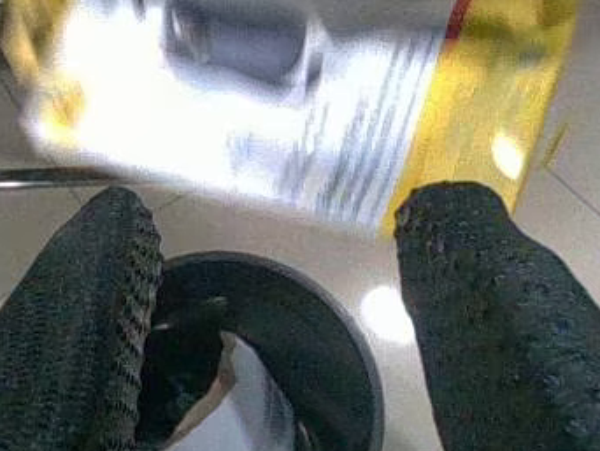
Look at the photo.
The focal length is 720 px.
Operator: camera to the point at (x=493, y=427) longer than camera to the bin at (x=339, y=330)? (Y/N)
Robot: N
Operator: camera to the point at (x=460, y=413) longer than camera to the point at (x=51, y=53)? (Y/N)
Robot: N
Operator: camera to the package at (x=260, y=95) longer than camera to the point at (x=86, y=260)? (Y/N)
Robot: Y
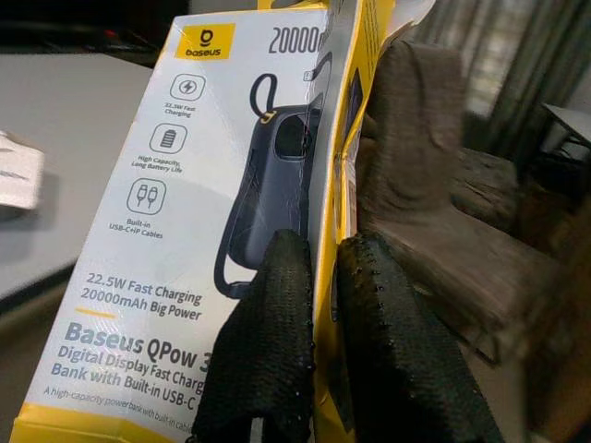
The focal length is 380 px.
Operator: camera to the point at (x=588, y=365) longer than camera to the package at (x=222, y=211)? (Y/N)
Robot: Y
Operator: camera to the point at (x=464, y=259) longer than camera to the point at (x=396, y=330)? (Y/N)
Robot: Y
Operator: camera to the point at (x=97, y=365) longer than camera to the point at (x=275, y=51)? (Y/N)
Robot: N
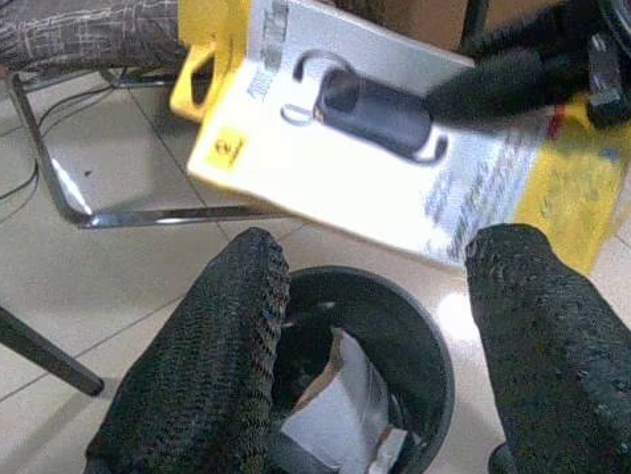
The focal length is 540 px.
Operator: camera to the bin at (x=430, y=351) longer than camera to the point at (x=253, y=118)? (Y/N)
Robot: Y
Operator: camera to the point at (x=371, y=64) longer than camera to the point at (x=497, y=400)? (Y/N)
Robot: Y
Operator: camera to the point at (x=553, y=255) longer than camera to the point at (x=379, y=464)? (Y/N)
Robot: N
